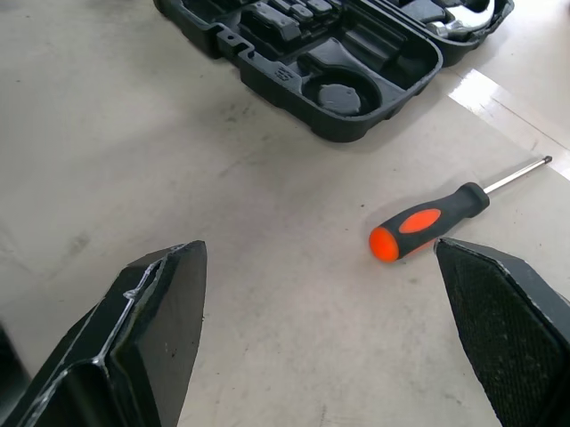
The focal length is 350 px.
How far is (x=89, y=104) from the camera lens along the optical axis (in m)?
0.26

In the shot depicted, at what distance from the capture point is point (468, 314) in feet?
0.28

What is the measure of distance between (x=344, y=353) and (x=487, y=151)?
20.3 centimetres

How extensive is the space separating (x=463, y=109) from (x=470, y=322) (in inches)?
10.67

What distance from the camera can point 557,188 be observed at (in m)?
0.27

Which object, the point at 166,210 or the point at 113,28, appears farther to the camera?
the point at 113,28

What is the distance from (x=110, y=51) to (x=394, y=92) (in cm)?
23.6

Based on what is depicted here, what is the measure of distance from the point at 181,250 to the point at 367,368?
0.479 feet

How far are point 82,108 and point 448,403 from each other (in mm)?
306

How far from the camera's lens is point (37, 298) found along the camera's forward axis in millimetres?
190

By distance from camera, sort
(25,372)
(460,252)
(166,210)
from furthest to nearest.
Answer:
1. (166,210)
2. (25,372)
3. (460,252)

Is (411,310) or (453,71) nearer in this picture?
(411,310)

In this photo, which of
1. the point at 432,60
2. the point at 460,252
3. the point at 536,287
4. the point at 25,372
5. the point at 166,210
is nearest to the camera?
the point at 536,287

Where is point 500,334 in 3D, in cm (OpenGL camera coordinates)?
(4.6, -2.5, -7.2)

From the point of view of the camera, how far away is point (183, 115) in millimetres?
265

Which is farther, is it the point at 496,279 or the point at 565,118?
the point at 565,118

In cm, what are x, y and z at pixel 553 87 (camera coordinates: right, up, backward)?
(26.1, 12.2, -32.9)

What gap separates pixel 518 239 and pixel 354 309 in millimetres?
131

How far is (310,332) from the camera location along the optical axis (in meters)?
0.20

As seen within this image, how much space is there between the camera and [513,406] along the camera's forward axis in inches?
2.67

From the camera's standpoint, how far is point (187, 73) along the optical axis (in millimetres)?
288

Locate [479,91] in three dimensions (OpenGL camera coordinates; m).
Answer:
(0.182, 0.113, -0.316)

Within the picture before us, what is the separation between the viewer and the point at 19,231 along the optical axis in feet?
0.68
